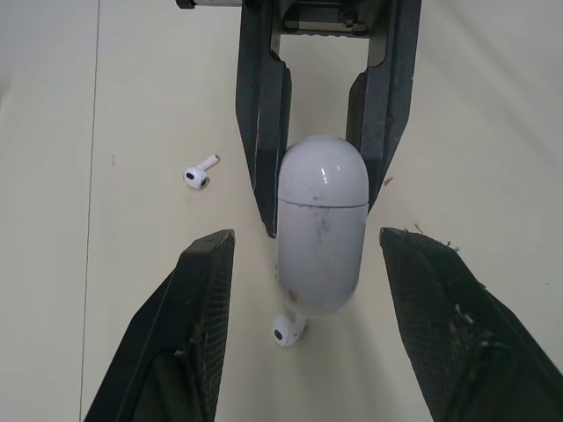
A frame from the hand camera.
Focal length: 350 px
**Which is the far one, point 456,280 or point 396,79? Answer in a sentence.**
That's point 396,79.

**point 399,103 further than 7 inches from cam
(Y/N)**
N

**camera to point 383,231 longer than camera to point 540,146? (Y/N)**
N

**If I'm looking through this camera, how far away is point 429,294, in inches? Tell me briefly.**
Approximately 2.8 inches.

